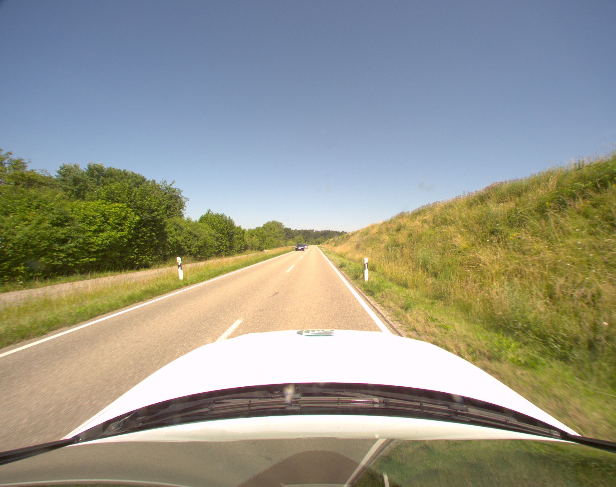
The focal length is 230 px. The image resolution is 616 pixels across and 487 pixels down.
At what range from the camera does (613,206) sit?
6.51 metres

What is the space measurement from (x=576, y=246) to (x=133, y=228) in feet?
69.7

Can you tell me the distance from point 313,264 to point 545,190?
12.6 m

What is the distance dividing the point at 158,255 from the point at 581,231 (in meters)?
23.7

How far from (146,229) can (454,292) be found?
18.9 meters

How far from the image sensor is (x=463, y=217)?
1315 centimetres

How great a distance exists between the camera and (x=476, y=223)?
11266 millimetres

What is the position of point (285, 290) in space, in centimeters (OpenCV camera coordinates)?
(-87, 156, 747)

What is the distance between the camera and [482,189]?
16126 mm

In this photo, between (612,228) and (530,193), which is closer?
(612,228)

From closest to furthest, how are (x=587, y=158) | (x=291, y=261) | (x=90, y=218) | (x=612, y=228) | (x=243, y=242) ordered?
(x=612, y=228)
(x=587, y=158)
(x=90, y=218)
(x=291, y=261)
(x=243, y=242)

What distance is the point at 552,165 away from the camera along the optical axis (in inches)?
432

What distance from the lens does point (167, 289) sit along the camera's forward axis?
24.3ft

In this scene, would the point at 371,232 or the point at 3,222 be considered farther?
the point at 371,232

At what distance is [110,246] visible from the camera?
14.4m

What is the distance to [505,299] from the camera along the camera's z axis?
391cm

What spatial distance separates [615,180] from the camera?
6.87 meters

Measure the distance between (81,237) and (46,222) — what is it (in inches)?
57.7

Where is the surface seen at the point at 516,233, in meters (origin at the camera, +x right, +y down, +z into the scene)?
(6.76, -0.28, 7.64)

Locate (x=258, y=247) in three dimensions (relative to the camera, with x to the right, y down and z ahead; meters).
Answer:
(-12.56, 1.33, 53.99)

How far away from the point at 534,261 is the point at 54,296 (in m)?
13.2

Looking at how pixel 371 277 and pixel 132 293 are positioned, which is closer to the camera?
pixel 132 293

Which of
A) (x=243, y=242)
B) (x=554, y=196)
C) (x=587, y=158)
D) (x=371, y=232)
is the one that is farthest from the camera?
(x=243, y=242)
